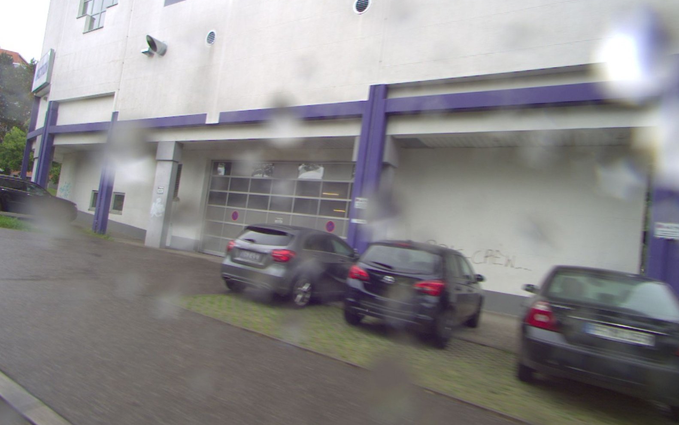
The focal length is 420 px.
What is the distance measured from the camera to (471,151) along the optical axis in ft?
42.9

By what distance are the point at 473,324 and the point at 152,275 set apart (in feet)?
22.3

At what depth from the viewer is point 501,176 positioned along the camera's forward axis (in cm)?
1252

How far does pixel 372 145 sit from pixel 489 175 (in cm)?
356

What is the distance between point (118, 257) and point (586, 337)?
11.3 meters

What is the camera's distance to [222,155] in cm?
1863

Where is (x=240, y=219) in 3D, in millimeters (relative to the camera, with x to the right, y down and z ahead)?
(-4299, 286, 18096)

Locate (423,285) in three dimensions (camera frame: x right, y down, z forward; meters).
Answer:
(1.22, 1.03, 6.19)

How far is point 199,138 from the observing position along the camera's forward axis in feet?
55.2

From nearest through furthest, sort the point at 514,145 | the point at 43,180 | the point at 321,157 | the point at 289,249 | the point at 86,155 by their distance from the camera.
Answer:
1. the point at 289,249
2. the point at 514,145
3. the point at 321,157
4. the point at 43,180
5. the point at 86,155

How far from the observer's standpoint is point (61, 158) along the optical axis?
29.3 meters

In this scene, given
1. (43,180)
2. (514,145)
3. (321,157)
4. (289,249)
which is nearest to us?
(289,249)

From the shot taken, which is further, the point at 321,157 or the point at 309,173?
the point at 309,173

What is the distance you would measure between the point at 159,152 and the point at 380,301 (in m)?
14.9

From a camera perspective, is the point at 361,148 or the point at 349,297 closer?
the point at 349,297

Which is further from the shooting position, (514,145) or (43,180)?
(43,180)

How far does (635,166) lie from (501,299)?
180 inches

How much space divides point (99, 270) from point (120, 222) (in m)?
14.9

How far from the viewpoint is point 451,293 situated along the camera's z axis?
6.15 metres

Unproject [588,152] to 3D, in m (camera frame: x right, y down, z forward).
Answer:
(6.51, -1.52, 11.51)

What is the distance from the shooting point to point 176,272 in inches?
408

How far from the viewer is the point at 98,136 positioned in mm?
20880

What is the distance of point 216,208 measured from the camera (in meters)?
18.9
